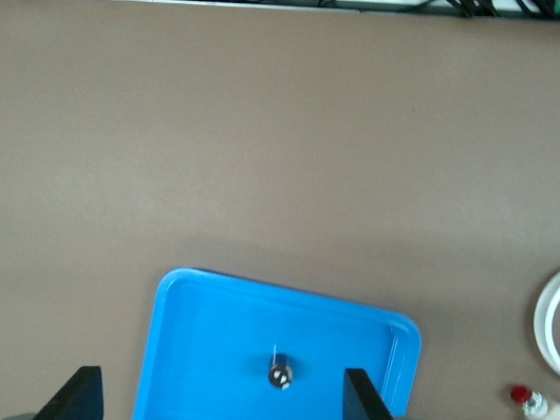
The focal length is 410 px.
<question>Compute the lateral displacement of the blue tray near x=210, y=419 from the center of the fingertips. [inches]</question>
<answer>Left: 1.6 inches</answer>
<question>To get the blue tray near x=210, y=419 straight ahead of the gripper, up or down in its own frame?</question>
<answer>Down</answer>
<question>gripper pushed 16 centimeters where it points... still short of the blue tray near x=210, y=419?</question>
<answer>Yep</answer>
